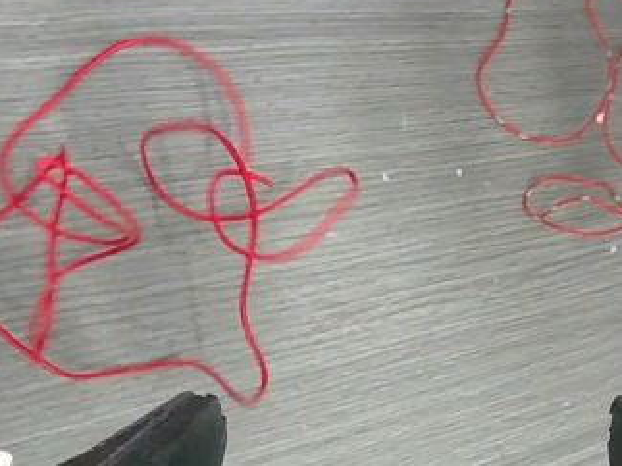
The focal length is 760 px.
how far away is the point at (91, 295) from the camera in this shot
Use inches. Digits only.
10.3

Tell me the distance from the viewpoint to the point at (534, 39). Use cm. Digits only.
32.2

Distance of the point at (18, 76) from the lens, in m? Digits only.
0.252

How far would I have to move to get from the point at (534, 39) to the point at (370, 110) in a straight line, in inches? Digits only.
3.3

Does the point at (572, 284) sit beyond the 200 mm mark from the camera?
yes

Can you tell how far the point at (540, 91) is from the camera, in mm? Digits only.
324

